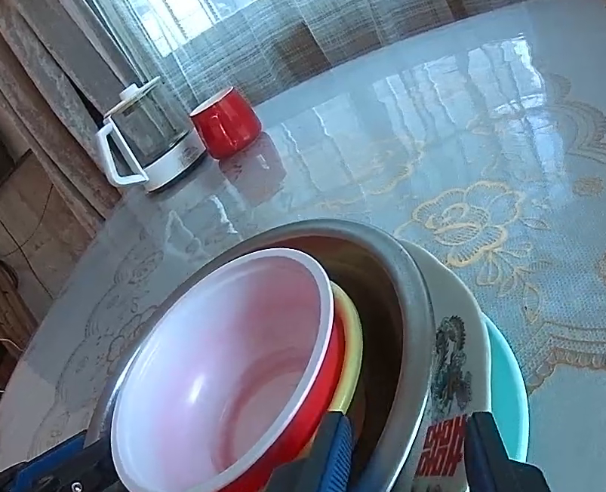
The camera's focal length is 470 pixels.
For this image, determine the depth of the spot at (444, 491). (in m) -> The spot at (444, 491) sits about 0.116 m away.
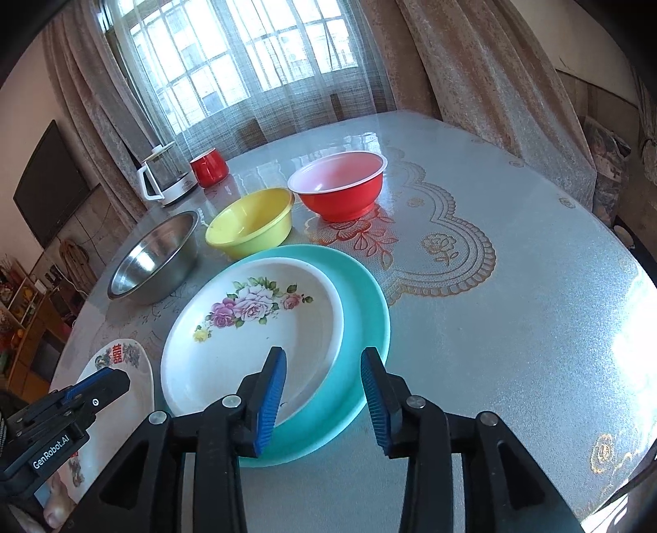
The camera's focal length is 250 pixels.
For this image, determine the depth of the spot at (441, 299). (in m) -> The spot at (441, 299) sits about 0.178 m away.
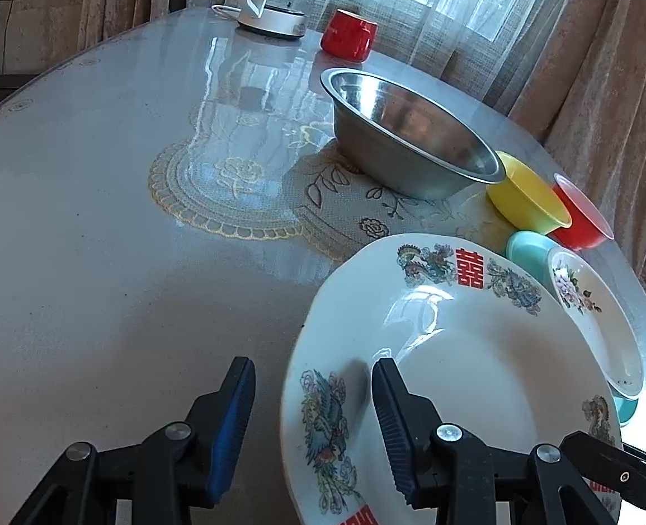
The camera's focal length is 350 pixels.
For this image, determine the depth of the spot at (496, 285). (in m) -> The spot at (496, 285) sits about 0.177 m away.
